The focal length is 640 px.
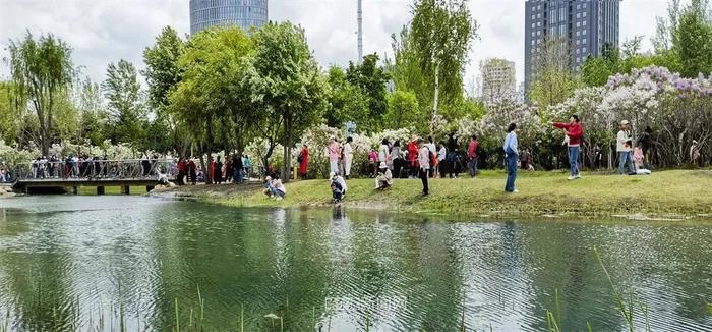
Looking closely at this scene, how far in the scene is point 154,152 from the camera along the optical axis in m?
58.5

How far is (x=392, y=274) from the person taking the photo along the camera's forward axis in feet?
29.8

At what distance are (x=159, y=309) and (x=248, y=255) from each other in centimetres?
390

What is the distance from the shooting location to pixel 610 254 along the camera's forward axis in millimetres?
10383

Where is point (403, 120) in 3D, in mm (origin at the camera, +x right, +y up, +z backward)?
(3670, 3512, -49438)

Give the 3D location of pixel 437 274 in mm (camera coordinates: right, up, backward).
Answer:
(1160, -1534, -9023)

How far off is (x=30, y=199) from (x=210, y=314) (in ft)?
100

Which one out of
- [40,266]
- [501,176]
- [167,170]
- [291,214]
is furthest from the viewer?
[167,170]

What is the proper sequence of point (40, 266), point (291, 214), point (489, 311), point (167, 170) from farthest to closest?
point (167, 170) > point (291, 214) > point (40, 266) > point (489, 311)

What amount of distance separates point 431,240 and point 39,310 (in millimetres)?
7211

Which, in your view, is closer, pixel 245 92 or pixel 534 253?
pixel 534 253

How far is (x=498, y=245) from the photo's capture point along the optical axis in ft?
37.9

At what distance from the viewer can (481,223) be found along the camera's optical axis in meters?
15.2

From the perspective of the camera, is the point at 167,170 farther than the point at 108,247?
Yes

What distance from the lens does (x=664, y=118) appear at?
2541 centimetres

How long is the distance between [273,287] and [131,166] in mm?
33515

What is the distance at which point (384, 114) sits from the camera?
175 feet

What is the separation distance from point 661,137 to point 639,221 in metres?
12.6

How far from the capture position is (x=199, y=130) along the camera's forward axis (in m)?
33.0

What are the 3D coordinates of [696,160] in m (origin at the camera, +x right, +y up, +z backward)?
(13.66, 0.22, -25.58)

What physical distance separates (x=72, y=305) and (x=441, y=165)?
20.3 m

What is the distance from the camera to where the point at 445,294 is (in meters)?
7.73

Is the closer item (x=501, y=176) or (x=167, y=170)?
(x=501, y=176)
